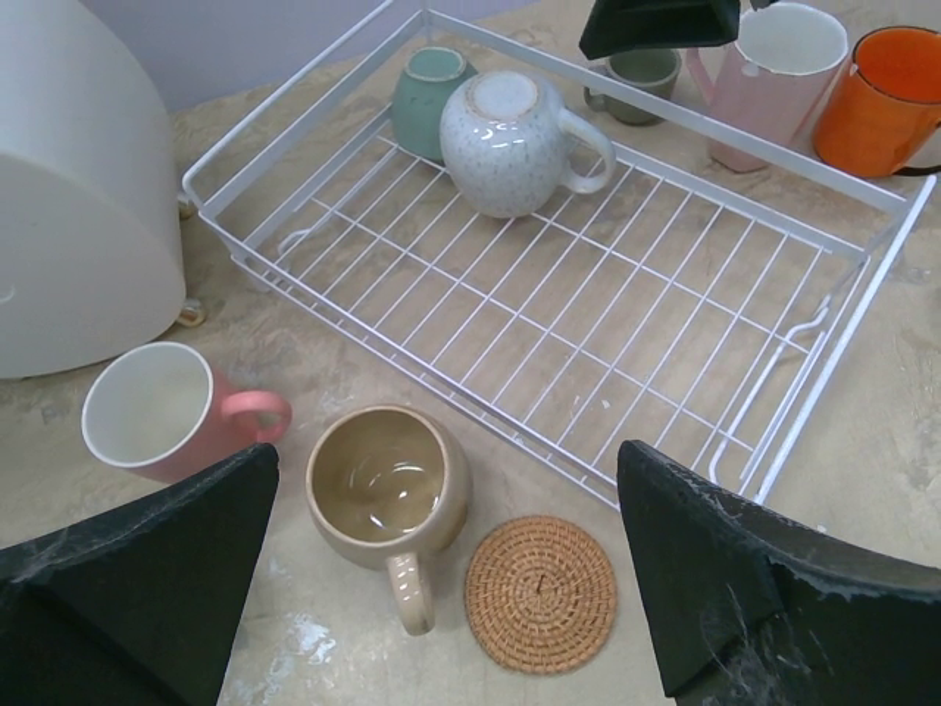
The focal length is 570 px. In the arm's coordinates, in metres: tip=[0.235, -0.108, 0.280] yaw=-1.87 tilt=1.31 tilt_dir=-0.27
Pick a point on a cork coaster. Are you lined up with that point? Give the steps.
Cork coaster: pixel (540, 592)
Where the gripper would land, going straight down: (501, 576)
Error right in the image ≈ 0.025 m
Error up in the image ≈ -0.010 m
Image right, in the arm's axes = (cos(yaw), sin(yaw)) = (cos(-1.87), sin(-1.87)) = (-0.295, -0.956)
Image up, in the arm's axes = (-sin(yaw), cos(yaw)) = (0.956, -0.295)
Move = error right × image right + error up × image up = 0.025 × (-0.295, -0.956) + (-0.010) × (0.956, -0.295) = (-0.017, -0.021) m
New position = tip + move = (0.235, -0.108) + (-0.017, -0.021) = (0.218, -0.129) m
Distance to move = √((-0.017)² + (-0.021)²) = 0.027 m
Lined up (within 0.02 m)? 0.027 ≥ 0.02, so no
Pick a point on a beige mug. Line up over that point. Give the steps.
Beige mug: pixel (387, 486)
Where the gripper would land, going straight down: (501, 576)
Error right in the image ≈ -0.076 m
Error up in the image ≈ 0.056 m
Image right, in the arm's axes = (cos(yaw), sin(yaw)) = (cos(-1.87), sin(-1.87)) = (-0.295, -0.956)
Image up, in the arm's axes = (-sin(yaw), cos(yaw)) = (0.956, -0.295)
Move = error right × image right + error up × image up = -0.076 × (-0.295, -0.956) + 0.056 × (0.956, -0.295) = (0.076, 0.056) m
New position = tip + move = (0.235, -0.108) + (0.076, 0.056) = (0.311, -0.052) m
Distance to move = √(0.076² + 0.056²) = 0.094 m
Lined up already (within 0.02 m)? 0.094 ≥ 0.02, so no
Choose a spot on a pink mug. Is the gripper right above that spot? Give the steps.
Pink mug: pixel (165, 415)
Where the gripper would land, going straight down: (501, 576)
Error right in the image ≈ -0.228 m
Error up in the image ≈ 0.100 m
Image right, in the arm's axes = (cos(yaw), sin(yaw)) = (cos(-1.87), sin(-1.87)) = (-0.295, -0.956)
Image up, in the arm's axes = (-sin(yaw), cos(yaw)) = (0.956, -0.295)
Move = error right × image right + error up × image up = -0.228 × (-0.295, -0.956) + 0.100 × (0.956, -0.295) = (0.163, 0.188) m
New position = tip + move = (0.235, -0.108) + (0.163, 0.188) = (0.398, 0.080) m
Distance to move = √(0.163² + 0.188²) = 0.249 m
Lined up (within 0.02 m)? 0.249 ≥ 0.02, so no
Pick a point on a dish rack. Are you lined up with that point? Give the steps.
Dish rack: pixel (678, 315)
Where the gripper would land, going straight down: (501, 576)
Error right in the image ≈ 0.146 m
Error up in the image ≈ 0.195 m
Image right, in the arm's axes = (cos(yaw), sin(yaw)) = (cos(-1.87), sin(-1.87)) = (-0.295, -0.956)
Image up, in the arm's axes = (-sin(yaw), cos(yaw)) = (0.956, -0.295)
Move = error right × image right + error up × image up = 0.146 × (-0.295, -0.956) + 0.195 × (0.956, -0.295) = (0.143, -0.197) m
New position = tip + move = (0.235, -0.108) + (0.143, -0.197) = (0.378, -0.305) m
Distance to move = √(0.143² + (-0.197)²) = 0.243 m
Lined up (within 0.02 m)? 0.243 ≥ 0.02, so no
